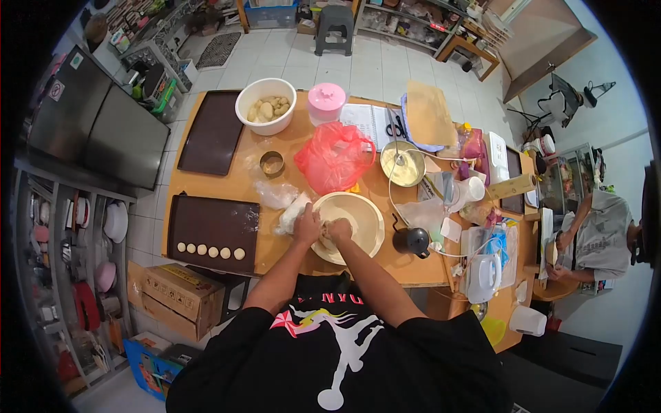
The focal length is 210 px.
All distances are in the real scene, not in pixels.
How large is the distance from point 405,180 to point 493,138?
54.4cm

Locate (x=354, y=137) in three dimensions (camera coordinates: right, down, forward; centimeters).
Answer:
(6.6, -26.9, 70.8)

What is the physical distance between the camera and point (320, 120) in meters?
0.725

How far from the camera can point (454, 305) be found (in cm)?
72.1

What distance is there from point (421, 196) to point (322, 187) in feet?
1.185

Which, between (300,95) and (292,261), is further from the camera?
(300,95)

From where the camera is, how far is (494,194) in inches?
27.09

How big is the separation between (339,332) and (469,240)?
2.156 ft

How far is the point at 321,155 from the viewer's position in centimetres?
62.4

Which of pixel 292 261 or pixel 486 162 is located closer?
pixel 292 261

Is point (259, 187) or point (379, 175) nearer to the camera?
point (259, 187)

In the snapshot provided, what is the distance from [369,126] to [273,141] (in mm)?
365

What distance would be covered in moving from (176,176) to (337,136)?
24.98 inches

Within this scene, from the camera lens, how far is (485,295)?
0.586m

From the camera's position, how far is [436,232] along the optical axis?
2.418 ft

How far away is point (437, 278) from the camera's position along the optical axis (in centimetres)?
72.6

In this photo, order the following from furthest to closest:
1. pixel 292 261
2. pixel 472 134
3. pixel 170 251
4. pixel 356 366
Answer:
1. pixel 472 134
2. pixel 170 251
3. pixel 292 261
4. pixel 356 366

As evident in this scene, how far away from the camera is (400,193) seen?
722mm

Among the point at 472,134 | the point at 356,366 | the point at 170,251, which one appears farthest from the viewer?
the point at 472,134

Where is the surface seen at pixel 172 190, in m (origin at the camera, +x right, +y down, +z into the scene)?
(-0.624, -0.090, 0.635)

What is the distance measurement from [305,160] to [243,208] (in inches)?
10.59

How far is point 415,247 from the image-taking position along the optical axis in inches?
24.48

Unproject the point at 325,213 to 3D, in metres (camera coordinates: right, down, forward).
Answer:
(-0.034, -0.004, 0.702)
